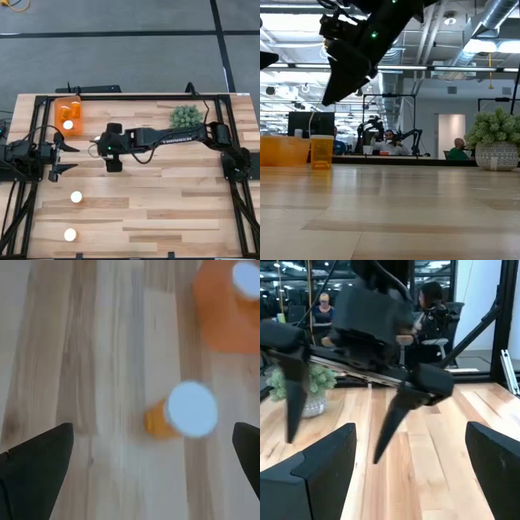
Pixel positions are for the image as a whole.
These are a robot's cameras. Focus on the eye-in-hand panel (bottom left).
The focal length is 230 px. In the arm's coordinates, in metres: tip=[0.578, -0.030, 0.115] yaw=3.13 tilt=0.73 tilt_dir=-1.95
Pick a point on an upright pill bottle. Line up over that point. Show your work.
Upright pill bottle: at (184, 413)
Spot straight below the gripper: (103, 448)
Gap right in the picture ≈ 0.050 m
Gap up in the picture ≈ 0.024 m
Picture right, in the arm's axes = (cos(yaw), sin(yaw)) = (cos(3.13), sin(3.13)) = (-1.000, 0.012)
Picture up, in the arm's axes = (-sin(yaw), cos(yaw)) = (-0.012, -1.000)
Move = gap right × picture right + gap up × picture up = 0.050 × (-1.000, 0.012) + 0.024 × (-0.012, -1.000) = (-0.050, -0.023) m
Target = tip + move = (0.578, -0.030) + (-0.050, -0.023) = (0.528, -0.053) m
Length of the move = √((-0.050)² + (-0.023)²) = 0.055 m
Lined up to begin with (within 0.02 m)? 0.055 ≥ 0.02, so no
